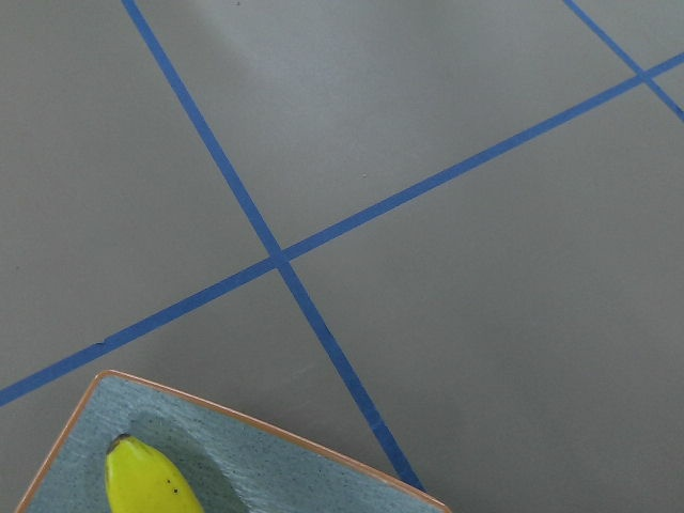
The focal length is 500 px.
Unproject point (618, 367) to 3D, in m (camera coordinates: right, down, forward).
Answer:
(0.206, 0.081, 0.370)

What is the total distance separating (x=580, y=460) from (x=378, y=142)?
11.25 inches

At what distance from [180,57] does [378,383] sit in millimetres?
328

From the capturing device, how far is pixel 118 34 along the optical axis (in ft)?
1.448

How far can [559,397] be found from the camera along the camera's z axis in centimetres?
35.7

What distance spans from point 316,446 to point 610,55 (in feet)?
1.545

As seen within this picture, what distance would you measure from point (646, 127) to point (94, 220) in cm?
48.7

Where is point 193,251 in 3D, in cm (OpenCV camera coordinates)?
(-11.1, -0.5, 37.1)

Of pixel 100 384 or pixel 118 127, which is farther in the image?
pixel 118 127

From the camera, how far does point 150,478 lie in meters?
0.235

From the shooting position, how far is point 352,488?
0.879ft

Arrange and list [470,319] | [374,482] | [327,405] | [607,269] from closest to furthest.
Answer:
[374,482]
[327,405]
[470,319]
[607,269]

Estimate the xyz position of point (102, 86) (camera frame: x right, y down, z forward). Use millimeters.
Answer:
(-203, -146, 419)

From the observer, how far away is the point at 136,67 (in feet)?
1.409

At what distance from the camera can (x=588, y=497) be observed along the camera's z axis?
0.332 m

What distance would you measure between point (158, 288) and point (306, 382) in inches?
4.95

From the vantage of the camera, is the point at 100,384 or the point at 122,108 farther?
the point at 122,108

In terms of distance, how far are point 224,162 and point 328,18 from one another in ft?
0.615

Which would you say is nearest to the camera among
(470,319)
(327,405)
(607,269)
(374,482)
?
(374,482)

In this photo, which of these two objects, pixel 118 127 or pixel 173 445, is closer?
pixel 173 445

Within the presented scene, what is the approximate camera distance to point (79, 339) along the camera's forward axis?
338 millimetres

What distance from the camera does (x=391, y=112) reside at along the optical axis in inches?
17.28

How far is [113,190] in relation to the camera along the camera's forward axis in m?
0.383
